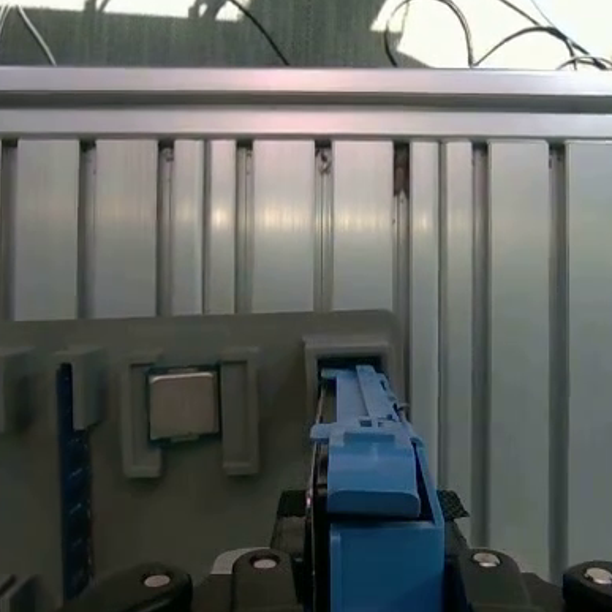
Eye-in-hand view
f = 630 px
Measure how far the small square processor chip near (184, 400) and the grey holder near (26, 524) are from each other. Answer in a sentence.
That's roughly 101 millimetres.
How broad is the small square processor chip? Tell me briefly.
About 32 millimetres.
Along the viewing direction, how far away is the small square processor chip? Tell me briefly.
Depth: 297 millimetres.
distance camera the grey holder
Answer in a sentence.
The depth is 303 millimetres.
